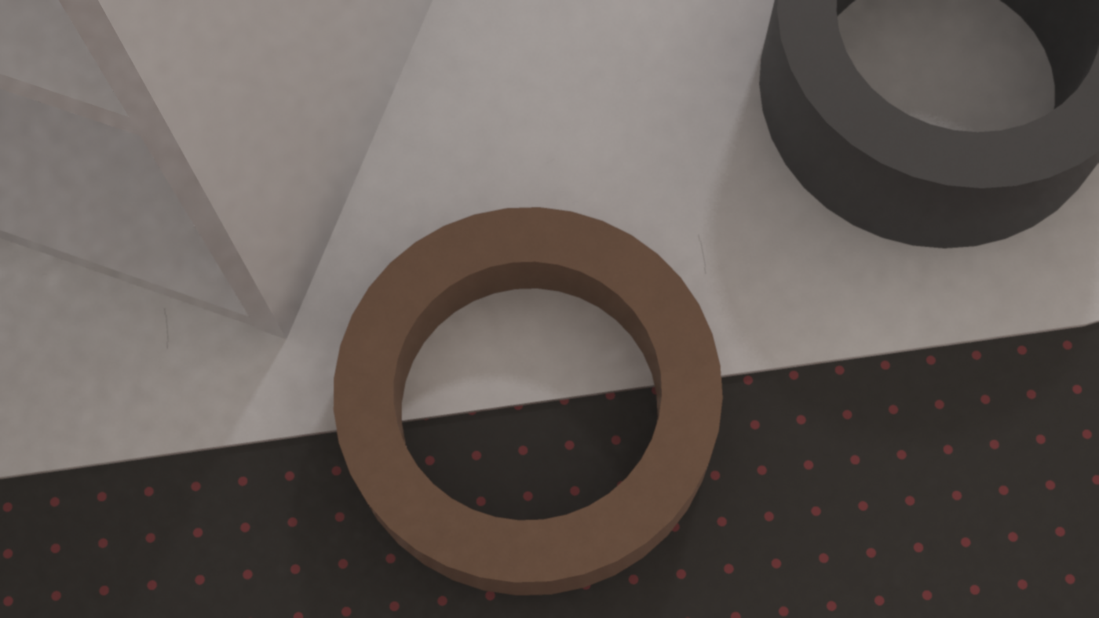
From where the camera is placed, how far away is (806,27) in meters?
0.47

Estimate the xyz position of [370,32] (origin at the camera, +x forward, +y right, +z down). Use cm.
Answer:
(47.5, -5.2, -8.0)

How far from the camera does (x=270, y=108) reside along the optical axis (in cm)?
41.1

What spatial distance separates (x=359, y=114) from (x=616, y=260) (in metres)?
0.09

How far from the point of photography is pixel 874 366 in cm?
49.3

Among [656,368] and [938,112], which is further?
[938,112]

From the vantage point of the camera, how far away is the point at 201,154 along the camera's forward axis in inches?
14.77

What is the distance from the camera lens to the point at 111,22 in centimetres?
30.7

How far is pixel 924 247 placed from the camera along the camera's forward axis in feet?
1.65

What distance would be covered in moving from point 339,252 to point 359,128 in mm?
39

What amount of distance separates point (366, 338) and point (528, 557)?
78 mm

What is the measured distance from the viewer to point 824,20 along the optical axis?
1.553ft

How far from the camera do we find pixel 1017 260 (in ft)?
1.64

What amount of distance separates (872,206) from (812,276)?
0.095ft

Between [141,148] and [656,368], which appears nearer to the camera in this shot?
[656,368]

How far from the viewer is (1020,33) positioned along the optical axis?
0.53 meters

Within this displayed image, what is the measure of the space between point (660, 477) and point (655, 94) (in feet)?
0.43

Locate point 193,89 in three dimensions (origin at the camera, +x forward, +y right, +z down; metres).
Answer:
(0.357, -0.077, -0.048)

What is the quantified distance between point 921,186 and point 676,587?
134 millimetres

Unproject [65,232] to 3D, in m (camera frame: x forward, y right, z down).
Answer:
(0.497, -0.146, -0.023)
